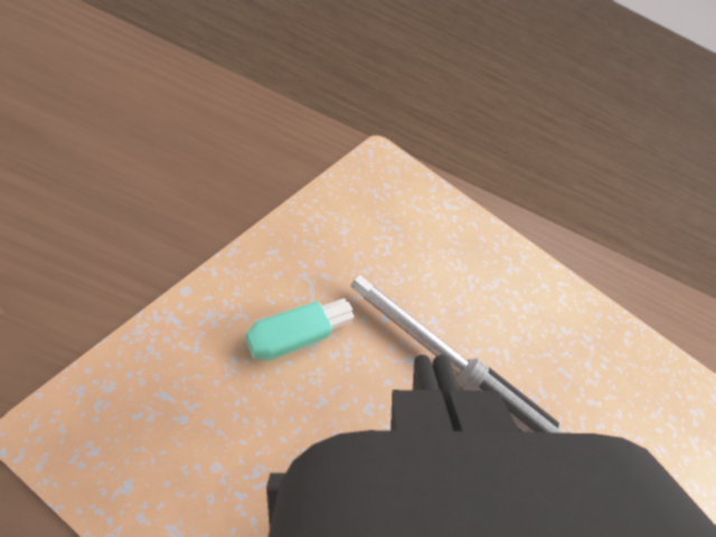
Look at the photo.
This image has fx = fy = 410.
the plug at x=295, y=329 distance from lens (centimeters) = 19.7
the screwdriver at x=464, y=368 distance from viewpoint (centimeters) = 21.3
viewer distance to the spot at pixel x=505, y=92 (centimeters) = 210.1
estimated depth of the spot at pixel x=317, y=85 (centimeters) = 165.5
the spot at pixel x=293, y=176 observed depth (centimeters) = 27.1
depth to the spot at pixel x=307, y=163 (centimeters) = 28.1
